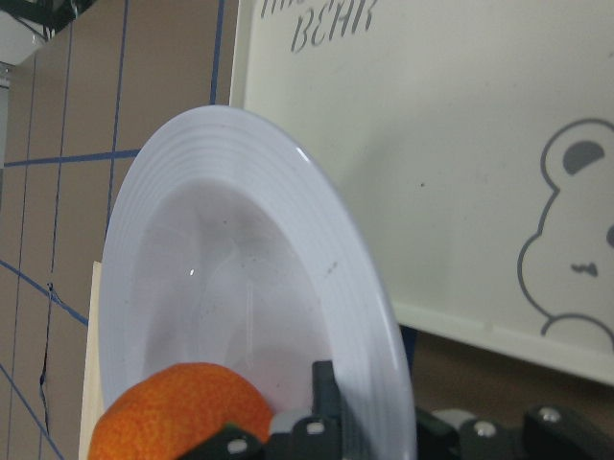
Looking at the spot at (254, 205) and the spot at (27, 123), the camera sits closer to the spot at (254, 205).
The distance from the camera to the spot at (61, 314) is 72.7 cm.
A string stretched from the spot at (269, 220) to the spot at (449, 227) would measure 13.0 cm.
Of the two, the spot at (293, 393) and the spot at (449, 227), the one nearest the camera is the spot at (293, 393).
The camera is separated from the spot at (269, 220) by 15.1 cm.
